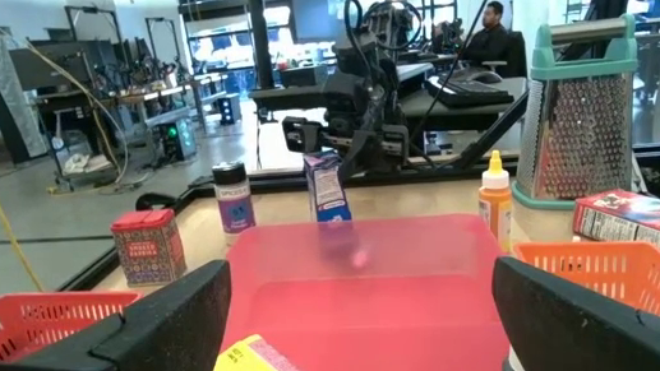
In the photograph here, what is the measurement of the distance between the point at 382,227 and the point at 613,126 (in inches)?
14.20

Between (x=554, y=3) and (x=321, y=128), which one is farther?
(x=554, y=3)

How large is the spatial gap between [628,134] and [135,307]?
2.147 ft

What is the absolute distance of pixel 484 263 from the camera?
15.98 inches

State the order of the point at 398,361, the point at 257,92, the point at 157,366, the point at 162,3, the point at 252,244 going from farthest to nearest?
the point at 162,3, the point at 257,92, the point at 252,244, the point at 398,361, the point at 157,366

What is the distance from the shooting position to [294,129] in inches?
23.34

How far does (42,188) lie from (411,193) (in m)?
4.78

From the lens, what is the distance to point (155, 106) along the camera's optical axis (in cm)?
479.8

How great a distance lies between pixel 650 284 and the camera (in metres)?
0.34

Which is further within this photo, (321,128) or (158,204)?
(158,204)

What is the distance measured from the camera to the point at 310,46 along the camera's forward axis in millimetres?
1209

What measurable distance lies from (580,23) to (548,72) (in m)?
0.08

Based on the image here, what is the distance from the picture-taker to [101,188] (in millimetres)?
4051

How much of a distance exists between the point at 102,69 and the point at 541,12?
471.8cm

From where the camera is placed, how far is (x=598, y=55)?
561 mm

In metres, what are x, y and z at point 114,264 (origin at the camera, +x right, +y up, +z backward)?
(-0.290, -0.106, -0.542)

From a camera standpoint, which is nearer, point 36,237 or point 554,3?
point 36,237

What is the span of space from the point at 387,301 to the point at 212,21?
516.2 centimetres

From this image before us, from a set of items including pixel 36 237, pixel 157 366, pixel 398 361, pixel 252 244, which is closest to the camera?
pixel 157 366

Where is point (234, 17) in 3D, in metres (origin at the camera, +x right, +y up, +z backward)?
(-1.139, 1.993, -4.931)

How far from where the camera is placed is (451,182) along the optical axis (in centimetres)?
73.1

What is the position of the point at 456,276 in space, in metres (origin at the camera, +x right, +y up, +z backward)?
(0.134, -0.097, -0.440)

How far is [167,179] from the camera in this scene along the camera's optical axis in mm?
4027
